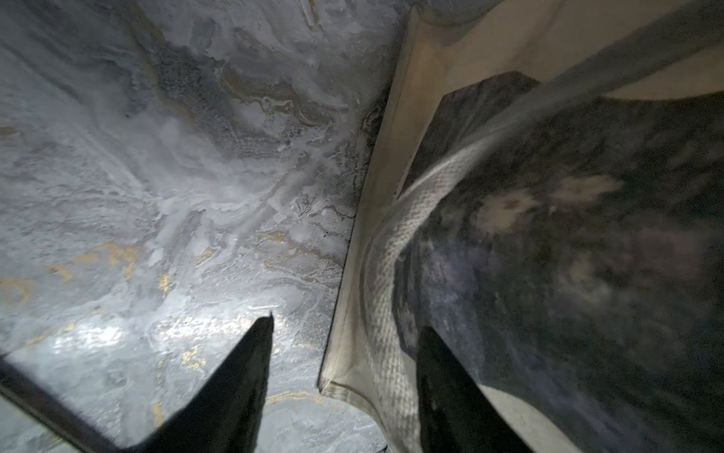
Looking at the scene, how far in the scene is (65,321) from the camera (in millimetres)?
145

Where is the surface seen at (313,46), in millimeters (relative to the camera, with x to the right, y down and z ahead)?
(-39, -135, 204)

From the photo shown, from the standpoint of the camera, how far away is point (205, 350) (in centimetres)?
19.4

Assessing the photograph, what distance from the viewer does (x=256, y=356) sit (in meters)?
0.078

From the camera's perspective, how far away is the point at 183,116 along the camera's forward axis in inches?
6.34

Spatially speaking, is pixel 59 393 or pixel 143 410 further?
pixel 143 410

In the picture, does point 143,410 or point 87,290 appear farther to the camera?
point 143,410

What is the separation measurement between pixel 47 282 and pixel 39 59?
0.354 ft

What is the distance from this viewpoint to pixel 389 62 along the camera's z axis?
9.93 inches

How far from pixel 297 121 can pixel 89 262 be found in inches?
6.11

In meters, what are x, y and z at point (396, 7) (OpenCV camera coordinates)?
(0.033, -0.197, 0.247)

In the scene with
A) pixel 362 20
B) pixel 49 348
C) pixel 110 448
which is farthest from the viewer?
pixel 362 20

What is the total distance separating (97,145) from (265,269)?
124 millimetres

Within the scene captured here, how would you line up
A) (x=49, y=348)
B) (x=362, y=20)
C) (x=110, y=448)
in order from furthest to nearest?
(x=362, y=20) → (x=110, y=448) → (x=49, y=348)

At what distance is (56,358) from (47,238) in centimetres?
6.4

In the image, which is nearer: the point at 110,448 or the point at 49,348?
the point at 49,348

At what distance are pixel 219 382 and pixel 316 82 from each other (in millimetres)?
206

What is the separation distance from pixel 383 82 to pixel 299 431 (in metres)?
0.322

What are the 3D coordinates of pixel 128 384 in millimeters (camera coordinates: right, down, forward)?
(-151, 95, 169)

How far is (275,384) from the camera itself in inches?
9.20

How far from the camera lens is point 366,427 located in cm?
31.3

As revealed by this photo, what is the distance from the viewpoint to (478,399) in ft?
0.212

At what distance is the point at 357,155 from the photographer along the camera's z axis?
24.7 cm
